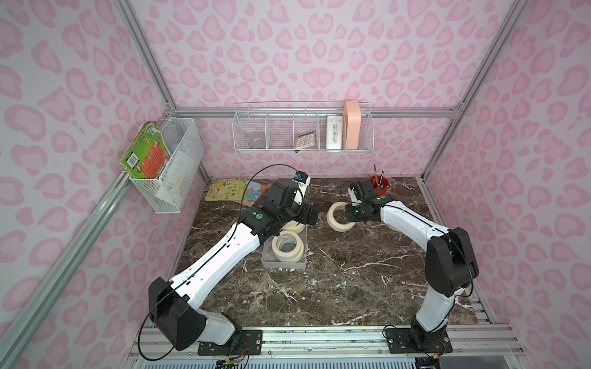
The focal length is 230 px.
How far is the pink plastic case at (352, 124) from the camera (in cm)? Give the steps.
Endpoints: (352, 100), (352, 149)
Physical span ≈ 18.2 cm
Apparent span = 149 − 100 = 49 px
Depth = focal length × physical span / apparent span = 230 × 18.2 / 49 = 85.4 cm
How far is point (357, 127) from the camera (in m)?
0.849
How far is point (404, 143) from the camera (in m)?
1.122
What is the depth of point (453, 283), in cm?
48.7
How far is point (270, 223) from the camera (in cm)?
52.6
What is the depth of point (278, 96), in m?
0.946
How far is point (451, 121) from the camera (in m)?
1.007
